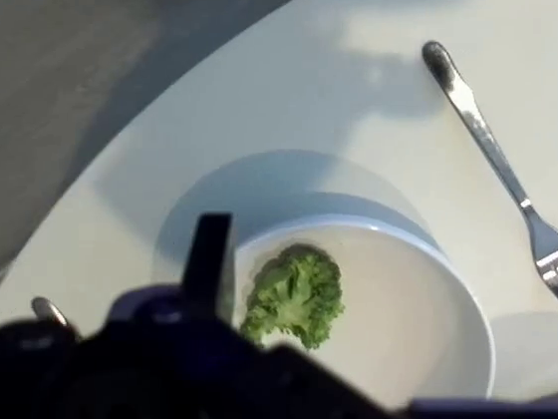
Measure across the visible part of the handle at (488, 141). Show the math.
Actual size ≈ 12.2 cm
Edge pixels: (426, 43), (533, 212)
Size in pixels = √((533 − 426)² + (212 − 43)²) = 200 px
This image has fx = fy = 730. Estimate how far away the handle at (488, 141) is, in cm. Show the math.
Distance = focal length × actual size / size in pixels = 730 × 12.2 / 200 = 44.5 cm
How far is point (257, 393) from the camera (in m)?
0.089
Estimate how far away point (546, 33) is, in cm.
41.5
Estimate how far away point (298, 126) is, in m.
0.440
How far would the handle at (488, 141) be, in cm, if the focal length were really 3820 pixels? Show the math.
Distance = focal length × actual size / size in pixels = 3820 × 12.2 / 200 = 233.0 cm
